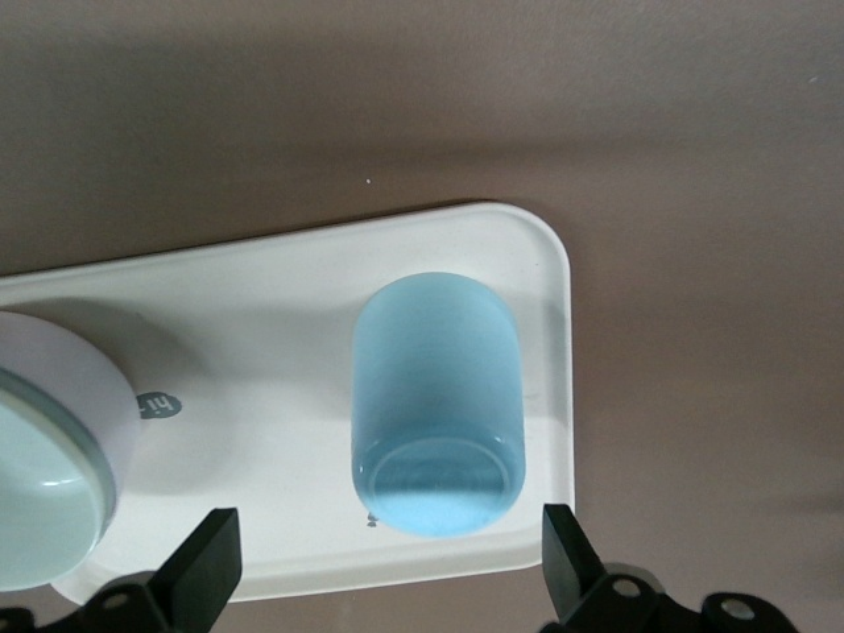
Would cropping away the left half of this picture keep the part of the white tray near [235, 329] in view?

no

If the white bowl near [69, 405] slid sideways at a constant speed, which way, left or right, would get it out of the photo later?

right

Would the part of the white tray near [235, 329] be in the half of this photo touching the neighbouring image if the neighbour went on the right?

no

